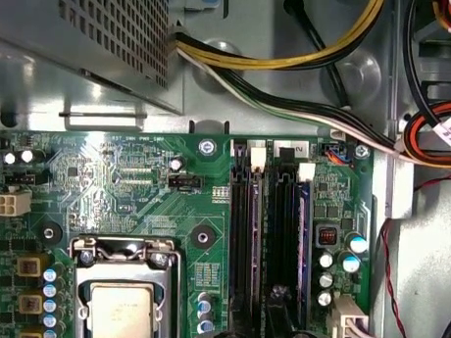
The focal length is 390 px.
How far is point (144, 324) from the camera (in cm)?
18.3
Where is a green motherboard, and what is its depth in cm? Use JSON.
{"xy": [23, 208], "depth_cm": 18.2}
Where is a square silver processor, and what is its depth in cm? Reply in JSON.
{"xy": [121, 307], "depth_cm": 18.3}
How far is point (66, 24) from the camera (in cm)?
6.5
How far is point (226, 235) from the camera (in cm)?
18.3
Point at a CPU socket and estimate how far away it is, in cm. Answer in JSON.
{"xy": [127, 277], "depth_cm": 18.2}
